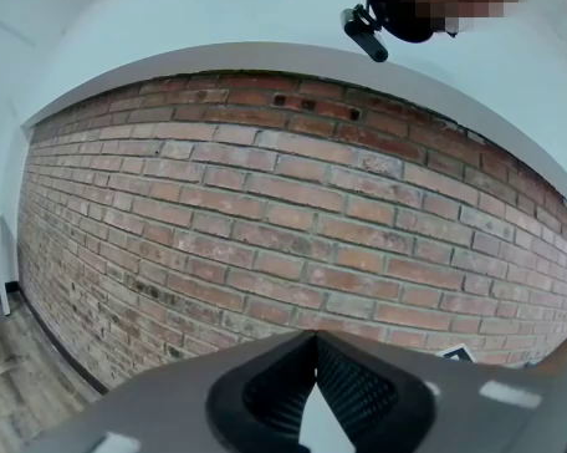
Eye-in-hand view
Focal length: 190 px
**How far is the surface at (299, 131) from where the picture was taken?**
Approximately 16.9 inches.

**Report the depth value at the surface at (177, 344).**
Approximately 18.8 inches.

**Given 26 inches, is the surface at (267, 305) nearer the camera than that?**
Yep.

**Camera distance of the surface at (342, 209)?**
Approximately 15.9 inches.

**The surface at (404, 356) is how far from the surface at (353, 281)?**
Approximately 14.4 inches.

